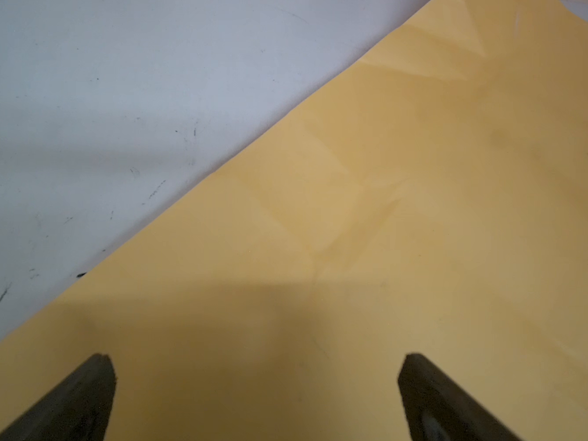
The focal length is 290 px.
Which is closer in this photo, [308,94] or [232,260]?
[232,260]

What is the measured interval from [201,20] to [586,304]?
0.318 m

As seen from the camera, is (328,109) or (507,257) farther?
(328,109)

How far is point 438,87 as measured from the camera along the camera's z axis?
0.251 m

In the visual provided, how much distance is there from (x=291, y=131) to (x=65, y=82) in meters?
0.157

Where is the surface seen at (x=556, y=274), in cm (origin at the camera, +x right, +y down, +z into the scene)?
(14.8, 2.8, 19.0)

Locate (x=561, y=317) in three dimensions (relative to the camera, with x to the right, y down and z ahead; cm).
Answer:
(14.0, 4.7, 17.7)

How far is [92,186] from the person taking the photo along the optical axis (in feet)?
0.494

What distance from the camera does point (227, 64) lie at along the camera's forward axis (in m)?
0.217

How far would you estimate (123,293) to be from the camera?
0.132 meters

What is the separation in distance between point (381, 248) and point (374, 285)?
0.068ft

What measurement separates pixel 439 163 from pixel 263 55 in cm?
15.2

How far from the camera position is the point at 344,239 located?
16.9cm

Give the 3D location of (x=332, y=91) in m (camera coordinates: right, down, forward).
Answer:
(0.028, -0.092, 0.222)

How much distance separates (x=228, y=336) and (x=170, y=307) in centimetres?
3.0

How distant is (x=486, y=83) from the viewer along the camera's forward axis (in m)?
0.268

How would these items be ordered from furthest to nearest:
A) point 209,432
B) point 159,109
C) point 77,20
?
point 77,20
point 159,109
point 209,432

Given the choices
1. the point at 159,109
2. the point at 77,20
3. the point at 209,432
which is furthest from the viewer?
the point at 77,20

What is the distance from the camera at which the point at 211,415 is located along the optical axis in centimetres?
12.2

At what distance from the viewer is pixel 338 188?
0.603 ft

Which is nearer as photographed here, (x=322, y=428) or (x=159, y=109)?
(x=322, y=428)

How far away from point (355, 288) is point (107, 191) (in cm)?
14.3

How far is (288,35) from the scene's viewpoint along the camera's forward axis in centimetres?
24.9
